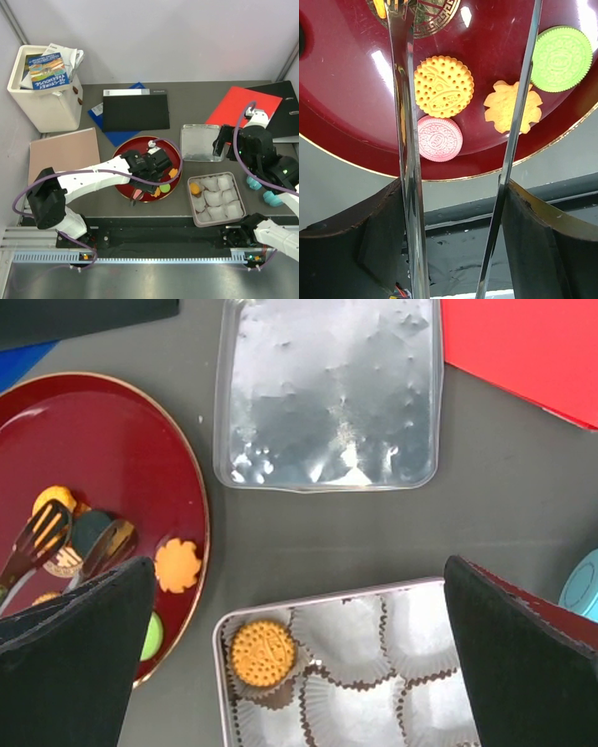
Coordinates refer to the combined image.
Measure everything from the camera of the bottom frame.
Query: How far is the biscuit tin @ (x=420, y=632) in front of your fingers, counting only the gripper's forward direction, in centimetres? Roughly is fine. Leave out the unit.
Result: 7
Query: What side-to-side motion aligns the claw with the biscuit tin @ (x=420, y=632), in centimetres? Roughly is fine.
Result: right by 8
